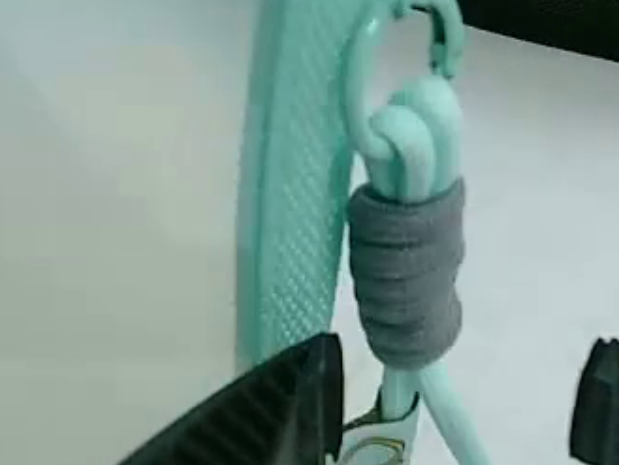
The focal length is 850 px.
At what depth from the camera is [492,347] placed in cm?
31.1

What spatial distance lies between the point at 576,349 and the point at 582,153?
122 mm

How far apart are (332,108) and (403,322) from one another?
3.7 cm

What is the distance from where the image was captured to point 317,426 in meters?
0.122

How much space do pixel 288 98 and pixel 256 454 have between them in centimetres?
5.1

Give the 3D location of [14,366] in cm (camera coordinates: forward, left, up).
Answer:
(29.8, 9.8, -4.5)

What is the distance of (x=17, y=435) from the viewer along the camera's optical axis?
287mm

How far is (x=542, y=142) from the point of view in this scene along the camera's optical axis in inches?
15.76

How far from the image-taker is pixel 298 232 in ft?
0.447

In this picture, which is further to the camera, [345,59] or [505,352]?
[505,352]

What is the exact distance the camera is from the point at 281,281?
139mm

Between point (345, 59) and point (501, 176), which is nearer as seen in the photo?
point (345, 59)

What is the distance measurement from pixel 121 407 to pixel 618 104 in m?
0.285

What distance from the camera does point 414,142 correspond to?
0.408 ft

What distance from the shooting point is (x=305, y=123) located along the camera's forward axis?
127 mm

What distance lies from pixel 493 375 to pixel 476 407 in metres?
0.016

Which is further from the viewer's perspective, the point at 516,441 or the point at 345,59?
the point at 516,441

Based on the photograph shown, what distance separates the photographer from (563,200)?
1.213 feet

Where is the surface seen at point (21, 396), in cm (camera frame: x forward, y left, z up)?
(29.4, 9.4, -5.4)

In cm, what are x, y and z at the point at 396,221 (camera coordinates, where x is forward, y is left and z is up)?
(13.0, -1.3, 0.2)

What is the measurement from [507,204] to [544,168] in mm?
33
